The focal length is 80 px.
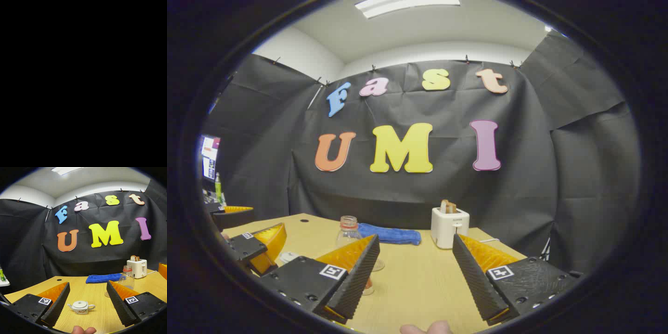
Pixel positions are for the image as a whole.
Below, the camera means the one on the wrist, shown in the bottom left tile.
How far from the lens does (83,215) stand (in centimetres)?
88.0

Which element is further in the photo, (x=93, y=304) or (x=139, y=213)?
(x=139, y=213)

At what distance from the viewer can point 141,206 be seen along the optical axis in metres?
0.588

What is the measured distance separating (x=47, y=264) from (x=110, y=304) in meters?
0.941

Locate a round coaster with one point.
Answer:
(107, 294)

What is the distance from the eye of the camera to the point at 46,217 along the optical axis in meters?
1.089

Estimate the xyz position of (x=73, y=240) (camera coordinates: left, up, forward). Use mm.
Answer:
(122, 134, 875)

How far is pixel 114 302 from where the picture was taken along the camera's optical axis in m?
0.077

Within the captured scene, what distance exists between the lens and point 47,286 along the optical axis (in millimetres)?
477

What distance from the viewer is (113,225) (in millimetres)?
717

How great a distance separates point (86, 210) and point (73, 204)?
356 mm

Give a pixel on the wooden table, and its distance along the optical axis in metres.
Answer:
(91, 292), 0.393 metres

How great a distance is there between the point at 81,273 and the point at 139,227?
34.66 inches

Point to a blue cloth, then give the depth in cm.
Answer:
(103,277), 57.7 cm

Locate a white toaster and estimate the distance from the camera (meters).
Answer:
[136,268], 0.428 meters

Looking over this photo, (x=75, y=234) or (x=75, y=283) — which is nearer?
(x=75, y=283)

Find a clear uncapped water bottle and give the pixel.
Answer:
(126, 279)

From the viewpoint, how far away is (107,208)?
76.7cm

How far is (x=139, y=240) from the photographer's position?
59.8 centimetres

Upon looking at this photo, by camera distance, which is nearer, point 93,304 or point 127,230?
point 93,304

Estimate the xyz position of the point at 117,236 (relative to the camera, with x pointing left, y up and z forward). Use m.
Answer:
(-0.347, 0.163, 0.689)

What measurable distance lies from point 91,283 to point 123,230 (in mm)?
663

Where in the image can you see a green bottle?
[1,273]
